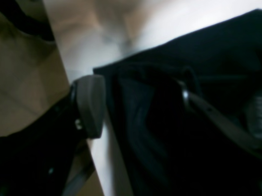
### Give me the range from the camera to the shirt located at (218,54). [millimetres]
About 133 millimetres

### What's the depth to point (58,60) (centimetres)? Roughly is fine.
About 96 centimetres

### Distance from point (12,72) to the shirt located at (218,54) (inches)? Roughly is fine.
About 48 inches

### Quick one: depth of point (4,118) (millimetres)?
About 989 millimetres

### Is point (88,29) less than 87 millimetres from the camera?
No

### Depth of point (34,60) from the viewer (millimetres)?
About 983 millimetres

